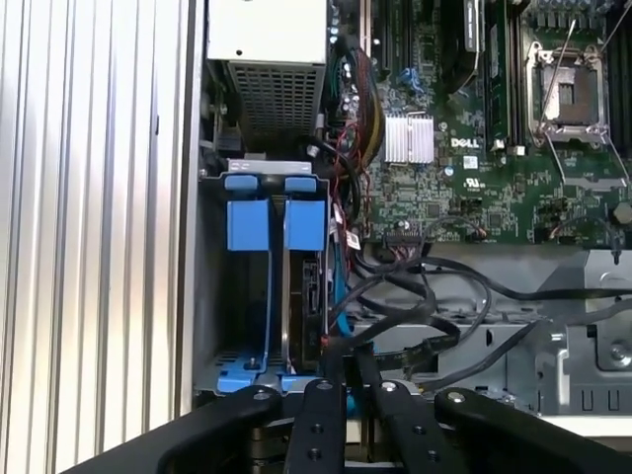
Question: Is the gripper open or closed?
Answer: Closed or nearly closed

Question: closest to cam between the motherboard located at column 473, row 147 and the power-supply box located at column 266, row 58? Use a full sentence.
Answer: Of the motherboard located at column 473, row 147 and the power-supply box located at column 266, row 58, the shallower in depth is the power-supply box.

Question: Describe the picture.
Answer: A black gripper reaches over an open desktop computer with a green circuit board, blue drive holders and loose cables, beside a ridged pale surface.

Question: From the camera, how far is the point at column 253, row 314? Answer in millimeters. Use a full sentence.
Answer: The point at column 253, row 314 appears at a camera distance of 340 millimeters.

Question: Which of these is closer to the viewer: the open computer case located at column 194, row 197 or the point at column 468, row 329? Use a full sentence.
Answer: Of the point at column 468, row 329 and the open computer case located at column 194, row 197, the one nearer the lens is the open computer case located at column 194, row 197.

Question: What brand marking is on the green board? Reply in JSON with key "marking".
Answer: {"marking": "DELL"}

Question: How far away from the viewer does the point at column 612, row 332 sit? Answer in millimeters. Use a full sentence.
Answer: The camera is separated from the point at column 612, row 332 by 273 millimeters.

